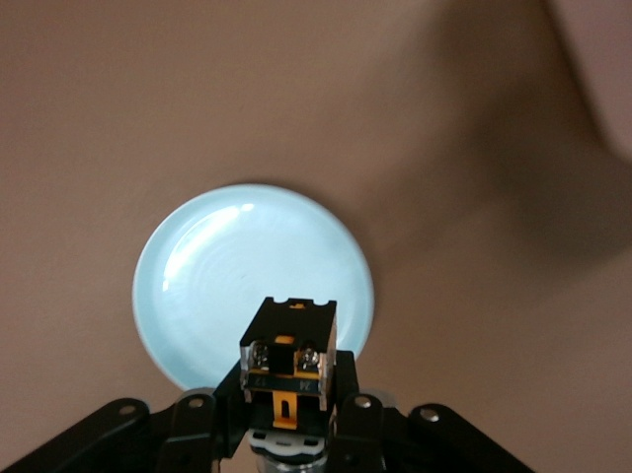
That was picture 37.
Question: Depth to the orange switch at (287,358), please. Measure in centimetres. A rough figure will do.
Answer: about 12 cm

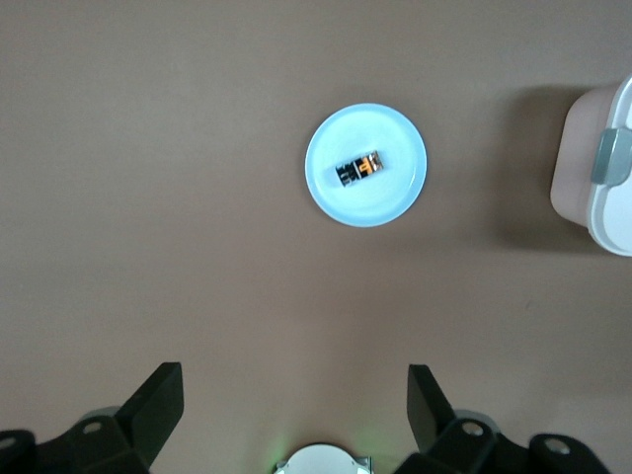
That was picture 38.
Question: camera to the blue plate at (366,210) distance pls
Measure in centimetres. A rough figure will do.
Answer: about 62 cm

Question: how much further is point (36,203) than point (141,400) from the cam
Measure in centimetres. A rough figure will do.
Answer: about 51 cm

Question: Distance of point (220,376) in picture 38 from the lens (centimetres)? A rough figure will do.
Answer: about 71 cm

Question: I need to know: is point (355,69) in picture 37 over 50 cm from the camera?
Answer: nope

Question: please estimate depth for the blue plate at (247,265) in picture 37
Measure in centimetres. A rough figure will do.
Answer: about 31 cm

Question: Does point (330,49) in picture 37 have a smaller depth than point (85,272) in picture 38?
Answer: yep

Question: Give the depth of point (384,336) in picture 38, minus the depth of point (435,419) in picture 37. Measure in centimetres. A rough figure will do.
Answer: 57 cm

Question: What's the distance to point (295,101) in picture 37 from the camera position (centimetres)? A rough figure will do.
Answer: about 29 cm

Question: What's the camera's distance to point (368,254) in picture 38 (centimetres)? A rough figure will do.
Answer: about 64 cm

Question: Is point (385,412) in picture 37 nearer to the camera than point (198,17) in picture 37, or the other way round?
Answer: point (385,412) in picture 37

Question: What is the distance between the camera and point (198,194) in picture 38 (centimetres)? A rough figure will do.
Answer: about 62 cm

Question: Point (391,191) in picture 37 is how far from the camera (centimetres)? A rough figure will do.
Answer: about 30 cm

